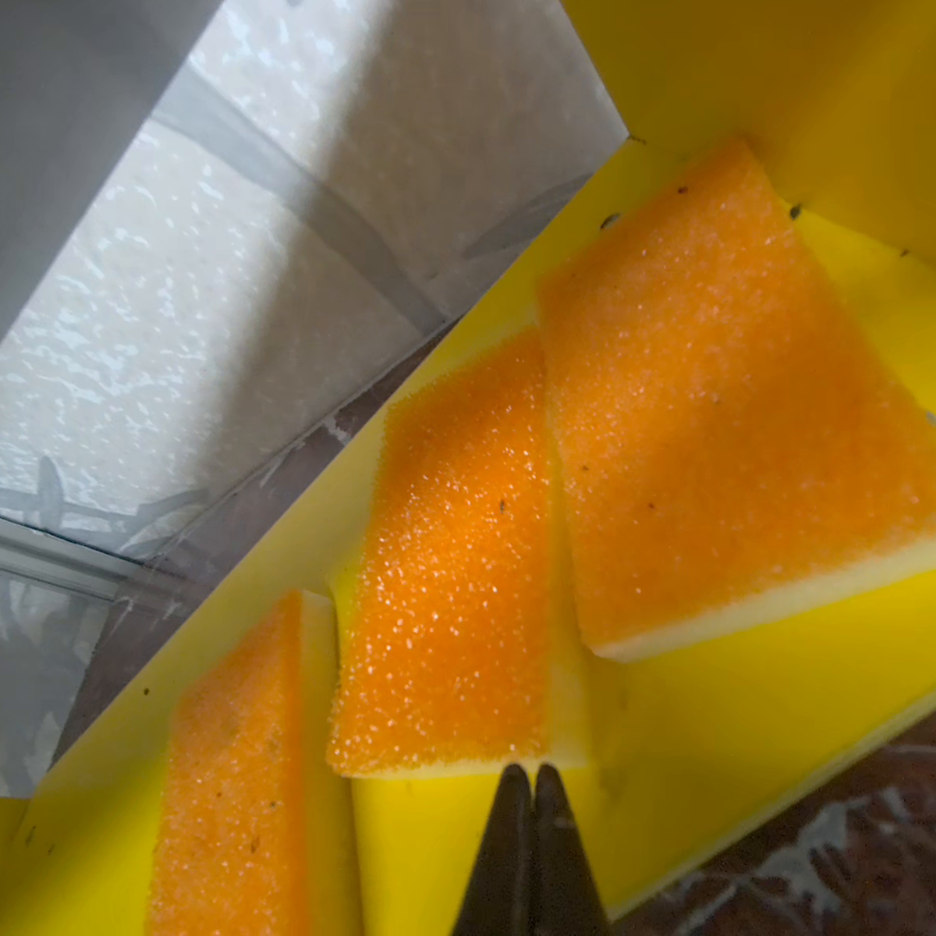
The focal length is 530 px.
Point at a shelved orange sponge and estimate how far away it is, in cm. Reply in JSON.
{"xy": [459, 684], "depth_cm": 12.4}
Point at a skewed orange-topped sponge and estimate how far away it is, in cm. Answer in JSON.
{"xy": [767, 485], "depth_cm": 9.7}
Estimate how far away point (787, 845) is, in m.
0.099
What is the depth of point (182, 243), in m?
0.273
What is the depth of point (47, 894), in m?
0.246
